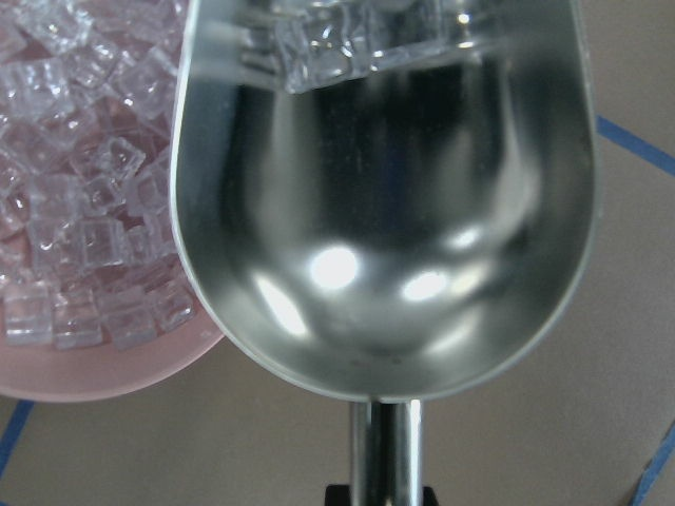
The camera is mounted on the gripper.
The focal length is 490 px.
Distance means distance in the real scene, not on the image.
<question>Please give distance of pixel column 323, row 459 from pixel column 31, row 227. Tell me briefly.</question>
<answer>Somewhere around 22.7 centimeters.</answer>
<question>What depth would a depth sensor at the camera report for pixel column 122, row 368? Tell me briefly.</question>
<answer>About 25.0 centimeters.</answer>
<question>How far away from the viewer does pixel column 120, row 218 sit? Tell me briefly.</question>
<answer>Approximately 25.9 centimeters.</answer>
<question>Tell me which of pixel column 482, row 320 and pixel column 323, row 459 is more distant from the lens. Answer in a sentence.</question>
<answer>That's pixel column 323, row 459.</answer>
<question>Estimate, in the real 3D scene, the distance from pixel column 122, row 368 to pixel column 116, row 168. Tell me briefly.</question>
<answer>Looks like 10.2 centimeters.</answer>
